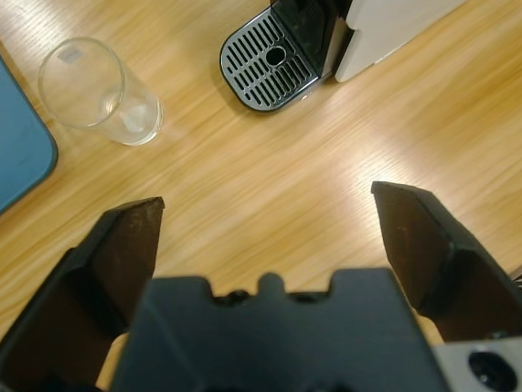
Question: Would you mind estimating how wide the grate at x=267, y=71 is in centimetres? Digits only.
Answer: 7.3

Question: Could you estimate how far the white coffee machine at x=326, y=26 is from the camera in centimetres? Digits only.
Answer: 18.9

